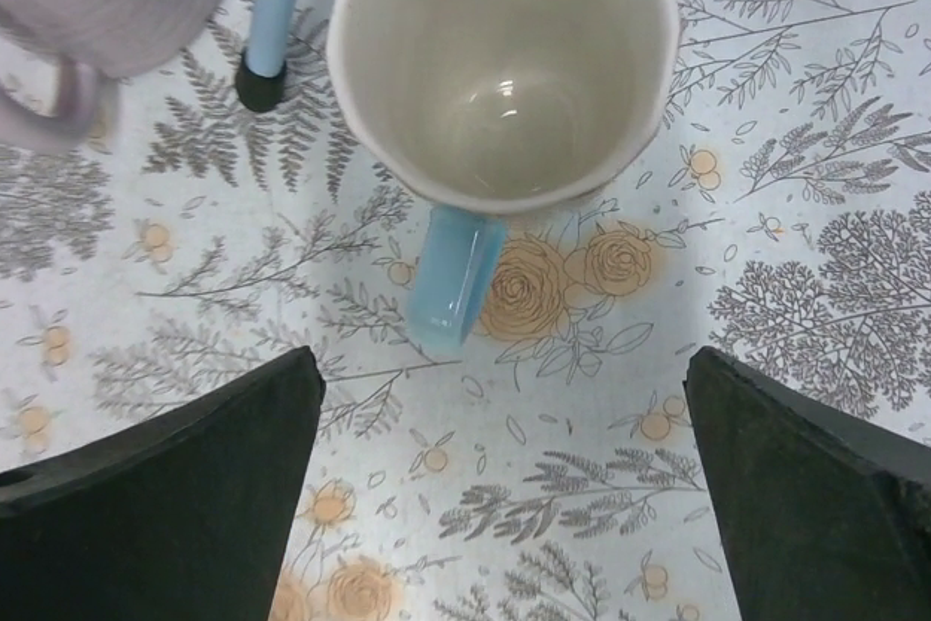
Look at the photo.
Q1. How far forward along the gripper's pointing direction does the light blue mug near (501, 60) sit relative to the gripper's fingertips (cm)? Roughly is fine. Say it as you would aloud.
A1. Fourteen centimetres

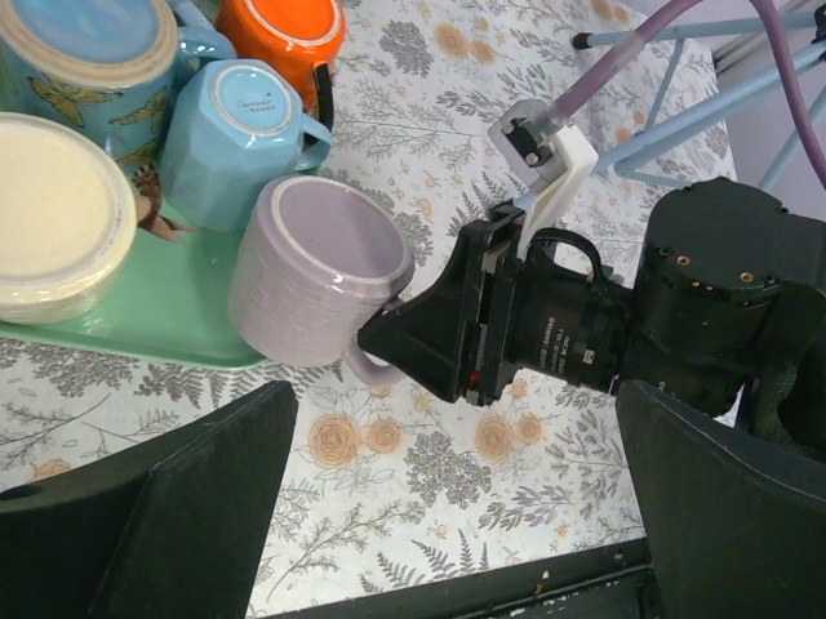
Q2. How far forward along the gripper's pointing direction does the green tray near (163, 310) sit relative to the gripper's fingertips (cm)? Roughly is fine. Say it as you would aloud.
A2. Sixteen centimetres

